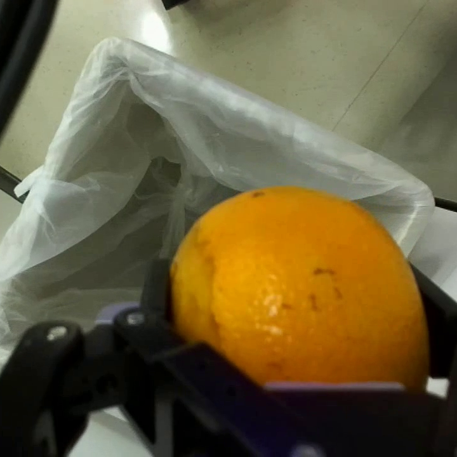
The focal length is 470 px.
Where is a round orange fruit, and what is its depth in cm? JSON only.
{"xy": [296, 297], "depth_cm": 11.6}
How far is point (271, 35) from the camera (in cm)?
114.7
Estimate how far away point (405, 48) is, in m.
1.139
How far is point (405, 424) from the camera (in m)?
0.086
